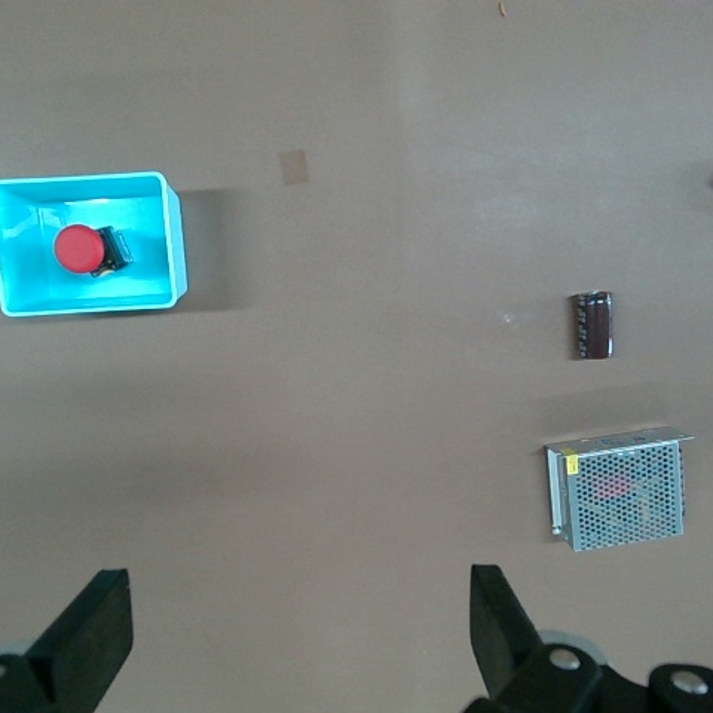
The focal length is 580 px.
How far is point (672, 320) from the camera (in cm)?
55.8
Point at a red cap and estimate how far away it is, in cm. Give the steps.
Position in the image: (79, 245)
Edge pixels: (54, 248), (104, 248)
Size in pixels = 104 − 54 = 50 px
Real size ≈ 4.0 cm
Depth = focal length × real size ÷ size in pixels = 580 × 4.0 ÷ 50 = 46.4 cm
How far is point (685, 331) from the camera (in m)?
0.56
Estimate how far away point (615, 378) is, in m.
0.57
